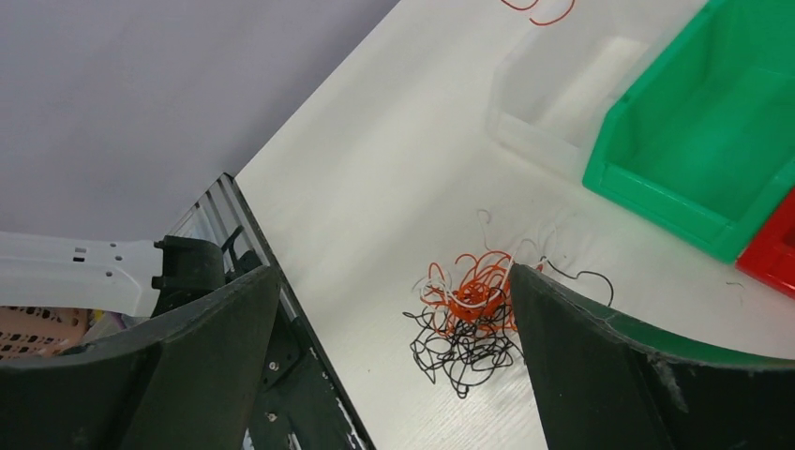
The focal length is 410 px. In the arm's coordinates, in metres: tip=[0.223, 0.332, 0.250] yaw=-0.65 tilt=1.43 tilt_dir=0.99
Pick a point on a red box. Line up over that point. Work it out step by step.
Red box: pixel (766, 262)
Spot straight below the gripper: (538, 374)
Offset right in the picture ≈ 0.160 m
Offset up in the picture ≈ 0.047 m
Picture right, in the arm's axes = (cos(yaw), sin(yaw)) = (cos(-0.65), sin(-0.65)) = (0.796, -0.605)
Picture up, in the arm's axes = (-sin(yaw), cos(yaw)) = (0.605, 0.796)
Move = offset right × picture right + offset up × picture up = 0.160 × (0.796, -0.605) + 0.047 × (0.605, 0.796) = (0.156, -0.059) m
New position = tip + move = (0.223, 0.332) + (0.156, -0.059) = (0.379, 0.273) m
Distance to move = √(0.156² + (-0.059)²) = 0.167 m
Lined up already (within 0.02 m)? 0.167 ≥ 0.02, so no
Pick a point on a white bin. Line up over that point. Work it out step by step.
White bin: pixel (577, 60)
Spot straight below the gripper: (538, 374)
Offset right in the picture ≈ 0.102 m
Offset up in the picture ≈ 0.316 m
Picture right, in the arm's axes = (cos(yaw), sin(yaw)) = (cos(-0.65), sin(-0.65)) = (0.796, -0.605)
Picture up, in the arm's axes = (-sin(yaw), cos(yaw)) = (0.605, 0.796)
Move = offset right × picture right + offset up × picture up = 0.102 × (0.796, -0.605) + 0.316 × (0.605, 0.796) = (0.272, 0.190) m
New position = tip + move = (0.223, 0.332) + (0.272, 0.190) = (0.495, 0.522) m
Distance to move = √(0.272² + 0.190²) = 0.332 m
Lined up already (within 0.02 m)? 0.332 ≥ 0.02, so no
